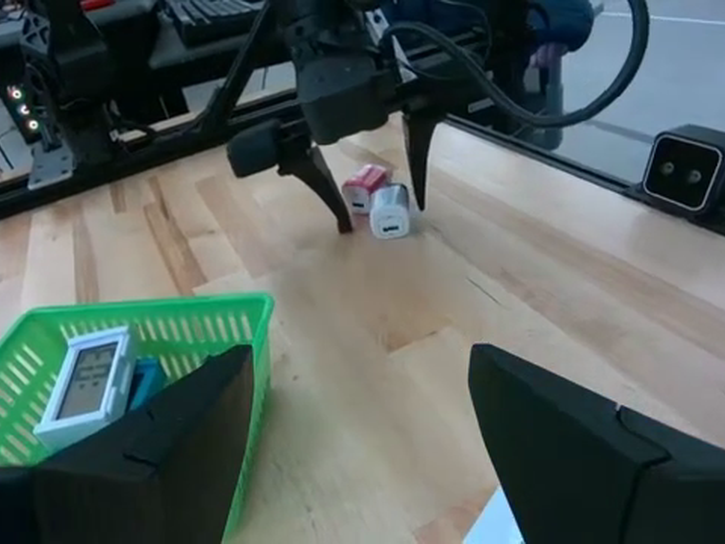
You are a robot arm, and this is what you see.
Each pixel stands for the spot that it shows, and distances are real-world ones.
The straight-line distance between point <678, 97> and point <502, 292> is 2440 millimeters.
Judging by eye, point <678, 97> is 2241 millimeters from the camera.
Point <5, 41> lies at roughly 709 millimeters from the camera.
